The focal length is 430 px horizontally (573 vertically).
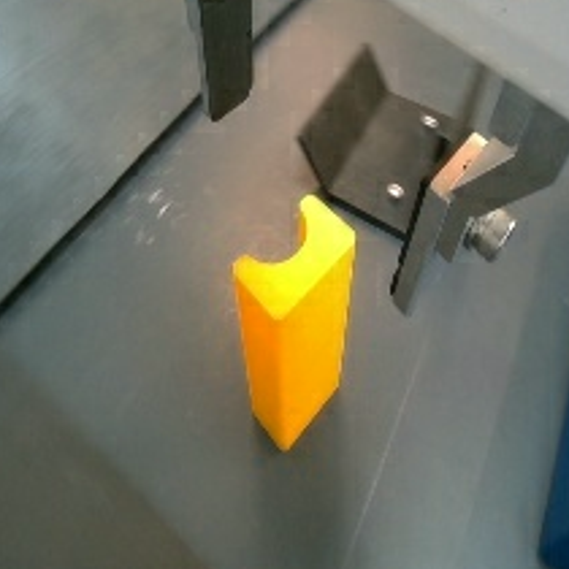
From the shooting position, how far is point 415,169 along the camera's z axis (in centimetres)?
33.7

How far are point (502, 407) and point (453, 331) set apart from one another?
44 mm

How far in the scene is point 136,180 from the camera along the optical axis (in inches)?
13.74

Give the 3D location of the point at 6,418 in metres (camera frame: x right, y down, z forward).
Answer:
(-0.145, 0.053, 0.220)

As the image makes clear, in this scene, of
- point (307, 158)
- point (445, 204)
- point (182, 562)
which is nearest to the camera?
point (445, 204)

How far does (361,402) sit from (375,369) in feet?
0.063

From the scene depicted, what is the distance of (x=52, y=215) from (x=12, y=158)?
0.039 metres

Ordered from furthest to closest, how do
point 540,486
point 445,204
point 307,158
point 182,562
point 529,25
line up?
1. point 307,158
2. point 540,486
3. point 182,562
4. point 445,204
5. point 529,25

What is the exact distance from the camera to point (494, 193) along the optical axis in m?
0.096

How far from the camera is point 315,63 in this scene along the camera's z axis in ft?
1.395

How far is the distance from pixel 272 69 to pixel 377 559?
34.2 cm

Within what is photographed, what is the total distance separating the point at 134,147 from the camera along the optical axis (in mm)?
345

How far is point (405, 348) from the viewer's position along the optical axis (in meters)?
0.271

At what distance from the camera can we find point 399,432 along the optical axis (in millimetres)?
246

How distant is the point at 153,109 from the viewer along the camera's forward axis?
1.173 ft

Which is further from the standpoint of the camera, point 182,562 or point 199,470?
point 199,470

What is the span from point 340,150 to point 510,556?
0.761 feet

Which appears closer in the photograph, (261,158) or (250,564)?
(250,564)

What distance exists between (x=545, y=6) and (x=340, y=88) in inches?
11.73

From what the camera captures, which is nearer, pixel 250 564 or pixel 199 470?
pixel 250 564

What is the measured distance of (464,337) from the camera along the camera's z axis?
0.274 m

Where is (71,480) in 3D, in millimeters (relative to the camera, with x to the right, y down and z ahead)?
(-104, 72, 209)

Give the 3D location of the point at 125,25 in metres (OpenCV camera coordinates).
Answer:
(-0.134, -0.165, 0.351)
